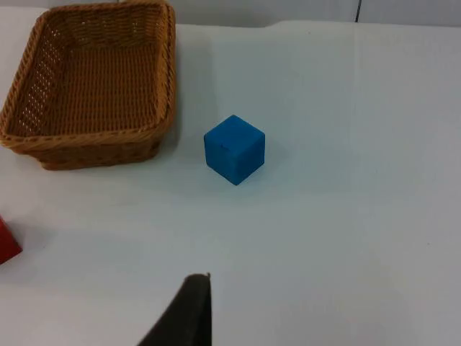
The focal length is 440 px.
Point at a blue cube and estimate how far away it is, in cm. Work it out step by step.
Position in the image: (234, 144)
Edges: (209, 130), (259, 166)
Apparent span = √((259 − 209)² + (166 − 130)²) = 62 px
Real span ≈ 7.2 cm
Distance = focal length × real span / apparent span = 440 × 7.2 / 62 = 51.1 cm
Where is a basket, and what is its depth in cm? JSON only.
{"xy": [90, 101], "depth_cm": 59.1}
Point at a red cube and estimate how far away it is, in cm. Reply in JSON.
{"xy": [13, 248], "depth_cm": 44.7}
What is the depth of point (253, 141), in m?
0.476
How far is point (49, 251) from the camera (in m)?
0.453
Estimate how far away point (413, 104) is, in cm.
58.2
